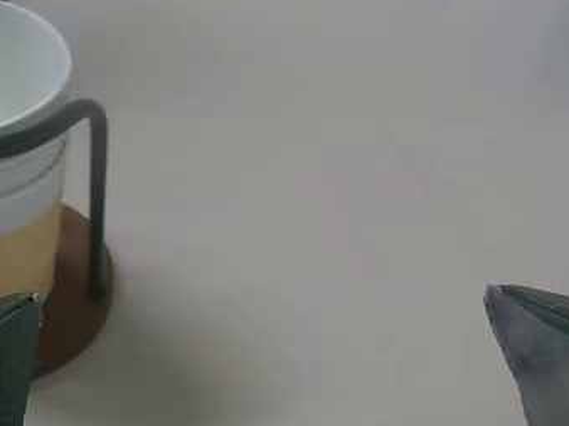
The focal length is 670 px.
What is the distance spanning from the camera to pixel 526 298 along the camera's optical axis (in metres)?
0.096

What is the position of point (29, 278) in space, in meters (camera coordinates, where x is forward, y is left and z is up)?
(0.252, 0.101, -0.026)

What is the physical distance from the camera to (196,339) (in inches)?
11.29

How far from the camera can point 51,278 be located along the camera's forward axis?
27.7 centimetres

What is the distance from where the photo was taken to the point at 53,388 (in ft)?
0.838

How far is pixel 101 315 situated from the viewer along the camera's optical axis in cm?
28.0

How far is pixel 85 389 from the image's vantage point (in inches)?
10.17

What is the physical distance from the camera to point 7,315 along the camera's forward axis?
0.083 metres

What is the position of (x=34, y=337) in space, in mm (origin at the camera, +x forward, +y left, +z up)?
(93, 37, -18)

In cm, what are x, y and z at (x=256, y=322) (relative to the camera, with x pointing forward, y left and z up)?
(30.0, 1.3, -5.0)

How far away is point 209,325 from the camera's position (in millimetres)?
293

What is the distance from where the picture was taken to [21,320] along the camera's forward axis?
0.088 m
